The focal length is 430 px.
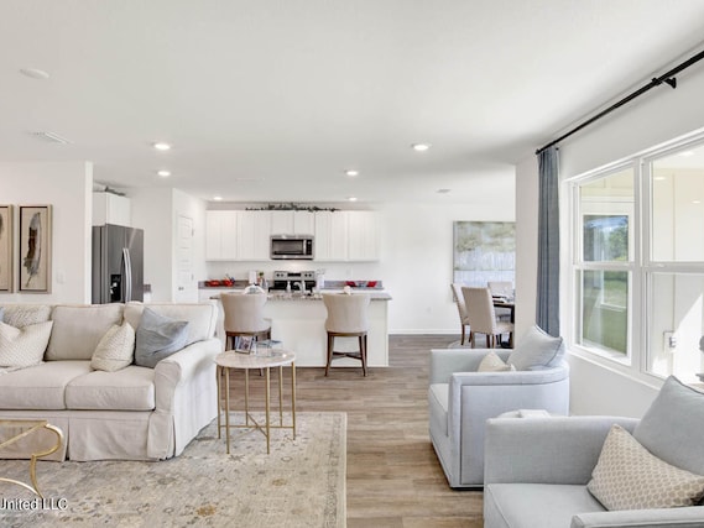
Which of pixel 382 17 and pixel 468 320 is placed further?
pixel 468 320

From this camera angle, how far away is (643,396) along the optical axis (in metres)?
2.62

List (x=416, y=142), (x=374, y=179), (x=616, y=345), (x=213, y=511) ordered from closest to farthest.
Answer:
(x=213, y=511), (x=616, y=345), (x=416, y=142), (x=374, y=179)

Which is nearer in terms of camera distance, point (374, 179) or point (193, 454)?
point (193, 454)

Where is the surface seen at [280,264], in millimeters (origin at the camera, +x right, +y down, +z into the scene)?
(-1317, -2, 7846)

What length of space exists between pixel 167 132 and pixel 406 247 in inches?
197

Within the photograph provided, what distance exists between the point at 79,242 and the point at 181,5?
3680 mm

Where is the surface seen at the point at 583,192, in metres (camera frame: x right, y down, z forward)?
(1.97, -0.61, 3.63)

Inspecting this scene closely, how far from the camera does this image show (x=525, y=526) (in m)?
1.44

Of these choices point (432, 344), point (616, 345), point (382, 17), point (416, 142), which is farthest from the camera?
point (432, 344)

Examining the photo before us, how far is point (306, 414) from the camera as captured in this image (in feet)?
12.0

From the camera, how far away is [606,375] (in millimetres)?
3020

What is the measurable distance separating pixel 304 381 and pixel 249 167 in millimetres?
2507

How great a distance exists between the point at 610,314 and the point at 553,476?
196cm

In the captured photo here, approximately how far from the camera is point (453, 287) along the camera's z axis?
6.76 metres

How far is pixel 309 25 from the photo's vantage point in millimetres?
1950

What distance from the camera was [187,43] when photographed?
212cm

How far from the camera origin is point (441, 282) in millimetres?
7809

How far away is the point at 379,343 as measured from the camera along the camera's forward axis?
5.33 meters

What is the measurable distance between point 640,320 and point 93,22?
353cm

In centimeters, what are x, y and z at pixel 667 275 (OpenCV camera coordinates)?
(197, 7, 266)

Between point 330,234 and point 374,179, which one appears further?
point 330,234

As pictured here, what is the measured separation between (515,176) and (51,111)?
4617 millimetres
